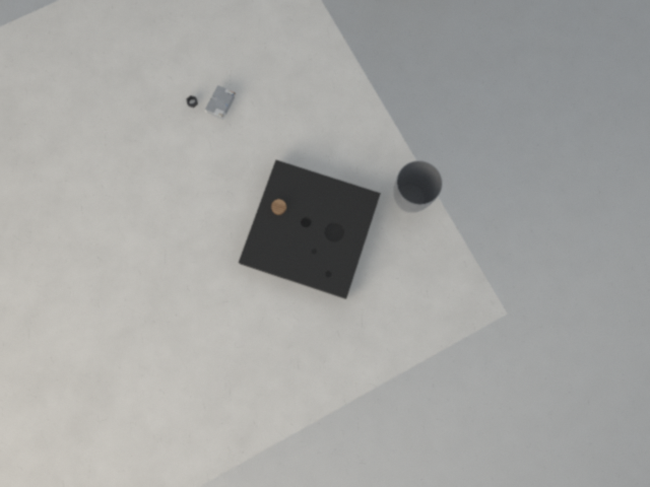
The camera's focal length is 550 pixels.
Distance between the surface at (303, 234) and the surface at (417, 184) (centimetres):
23
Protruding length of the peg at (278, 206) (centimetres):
1
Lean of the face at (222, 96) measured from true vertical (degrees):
90
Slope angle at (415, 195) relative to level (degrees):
0
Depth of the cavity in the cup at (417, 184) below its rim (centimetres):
10
